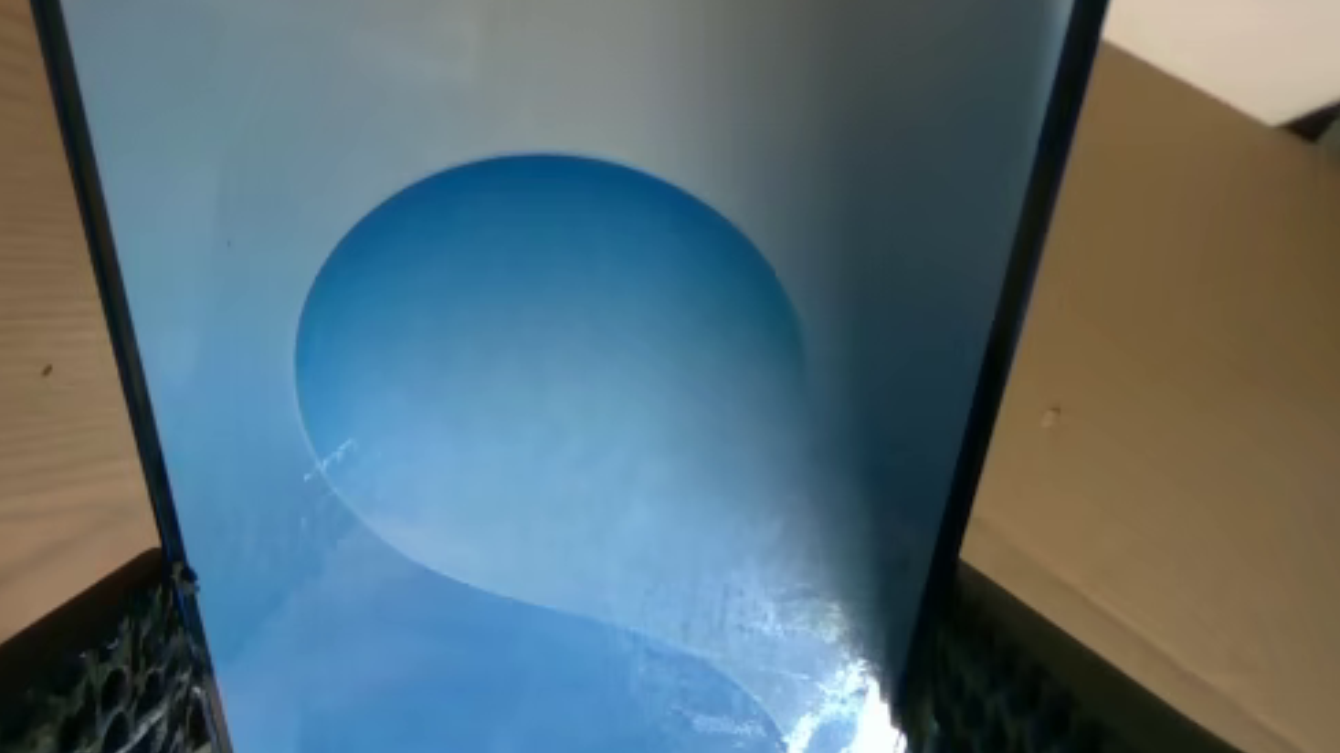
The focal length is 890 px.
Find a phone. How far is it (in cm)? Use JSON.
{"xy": [571, 86], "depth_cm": 6.6}
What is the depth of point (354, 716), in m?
0.097
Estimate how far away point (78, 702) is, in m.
0.071
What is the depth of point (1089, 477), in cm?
75.9
